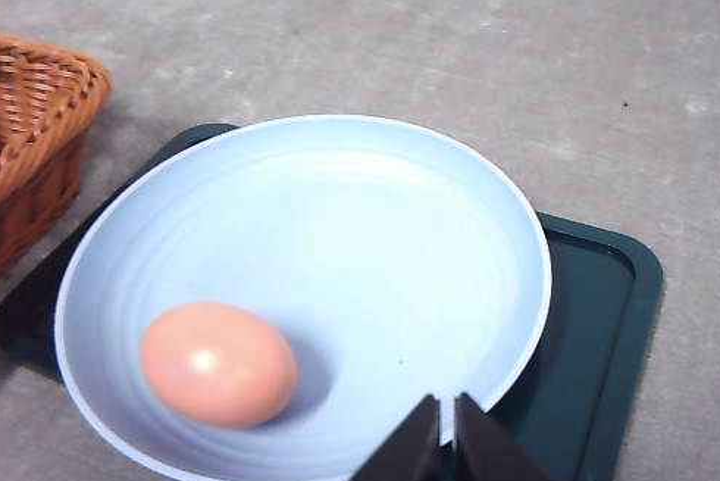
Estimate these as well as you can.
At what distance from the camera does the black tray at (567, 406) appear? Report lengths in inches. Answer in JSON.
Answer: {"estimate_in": 10.4}
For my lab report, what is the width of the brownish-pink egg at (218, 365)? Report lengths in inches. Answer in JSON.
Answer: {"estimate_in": 2.2}
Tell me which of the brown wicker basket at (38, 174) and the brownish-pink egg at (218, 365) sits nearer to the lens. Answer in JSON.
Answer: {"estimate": "brownish-pink egg"}
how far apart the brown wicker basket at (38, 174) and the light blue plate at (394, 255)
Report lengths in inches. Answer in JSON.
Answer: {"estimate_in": 6.3}
